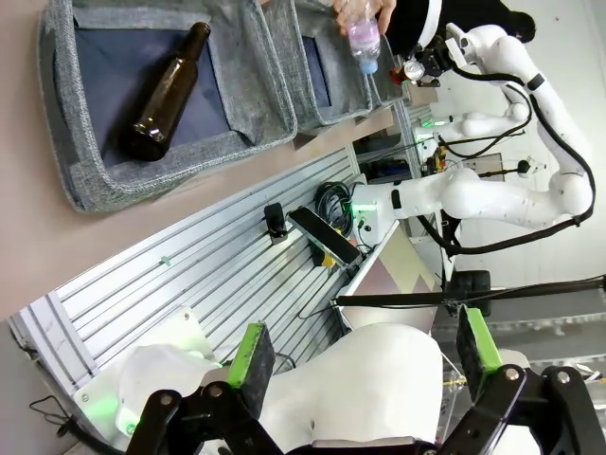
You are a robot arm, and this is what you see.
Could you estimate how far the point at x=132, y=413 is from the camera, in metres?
approximately 0.38 m
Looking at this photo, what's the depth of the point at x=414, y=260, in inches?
approximately 49 in
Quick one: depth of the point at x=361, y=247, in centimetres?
approximately 106 cm
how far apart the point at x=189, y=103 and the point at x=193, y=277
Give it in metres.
approximately 0.29 m
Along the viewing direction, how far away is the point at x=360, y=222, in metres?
approximately 1.03 m
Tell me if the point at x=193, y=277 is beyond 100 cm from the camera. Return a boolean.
false
